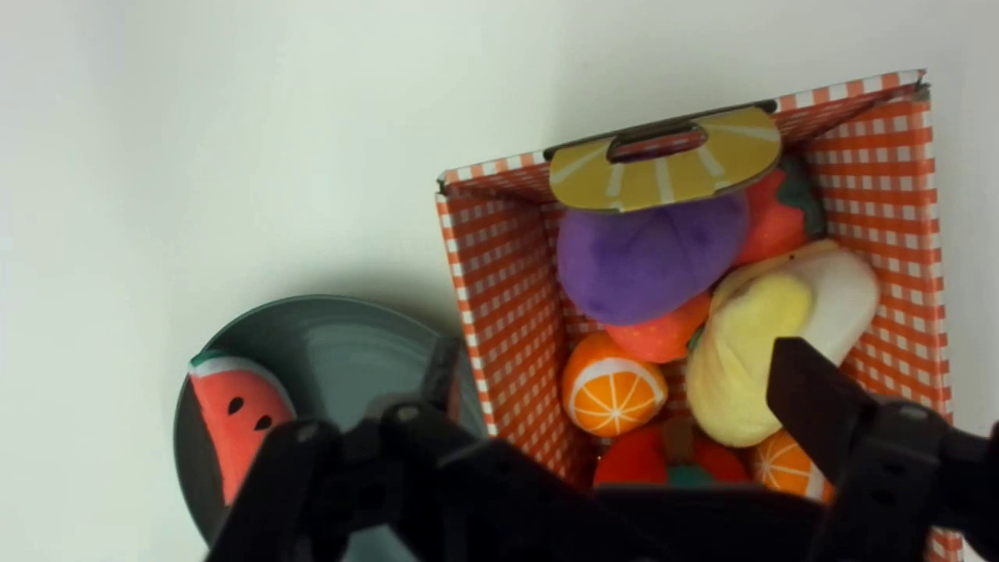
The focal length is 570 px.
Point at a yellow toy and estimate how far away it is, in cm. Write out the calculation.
Pixel: (734, 364)
Edges: (693, 418), (849, 250)
Size in the image = sqrt((849 - 693)^2 + (418 - 250)^2) = 229 px
Actual size ≈ 10.6 cm
Distance = focal length * actual size / size in the image = 570 * 10.6 / 229 = 26.4 cm
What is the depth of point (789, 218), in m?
0.24
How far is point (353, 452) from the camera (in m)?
0.11
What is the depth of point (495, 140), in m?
0.33
